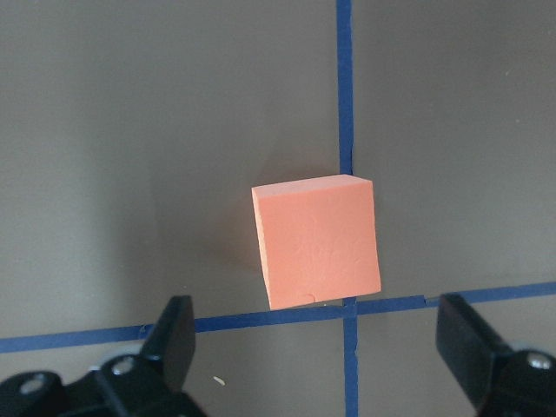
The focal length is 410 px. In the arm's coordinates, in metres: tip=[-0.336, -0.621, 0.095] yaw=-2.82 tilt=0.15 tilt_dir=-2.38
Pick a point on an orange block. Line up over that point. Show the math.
Orange block: pixel (317, 242)
Going straight down, the gripper lands at: (294, 265)
Error right in the picture ≈ 0.013 m
Error up in the picture ≈ 0.013 m
Picture right, in the arm's axes = (cos(yaw), sin(yaw)) = (cos(-2.82), sin(-2.82)) = (-0.949, -0.316)
Picture up, in the arm's axes = (-sin(yaw), cos(yaw)) = (0.316, -0.949)
Move = error right * picture right + error up * picture up = 0.013 * (-0.949, -0.316) + 0.013 * (0.316, -0.949) = (-0.008, -0.016) m
Goal = tip + move = (-0.336, -0.621) + (-0.008, -0.016) = (-0.344, -0.637) m
Length of the move = sqrt((-0.008)^2 + (-0.016)^2) = 0.018 m
Lined up before the move (within 0.02 m)? 0.018 < 0.02, so yes
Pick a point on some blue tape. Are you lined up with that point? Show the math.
Blue tape: pixel (345, 87)
Going straight down, the gripper lands at: (294, 265)
Error right in the picture ≈ 0.043 m
Error up in the picture ≈ 0.100 m
Picture right, in the arm's axes = (cos(yaw), sin(yaw)) = (cos(-2.82), sin(-2.82)) = (-0.949, -0.316)
Picture up, in the arm's axes = (-sin(yaw), cos(yaw)) = (0.316, -0.949)
Move = error right * picture right + error up * picture up = 0.043 * (-0.949, -0.316) + 0.100 * (0.316, -0.949) = (-0.009, -0.108) m
Goal = tip + move = (-0.336, -0.621) + (-0.009, -0.108) = (-0.345, -0.729) m
Length of the move = sqrt((-0.009)^2 + (-0.108)^2) = 0.108 m
Lined up (within 0.02 m)? 0.108 >= 0.02, so no
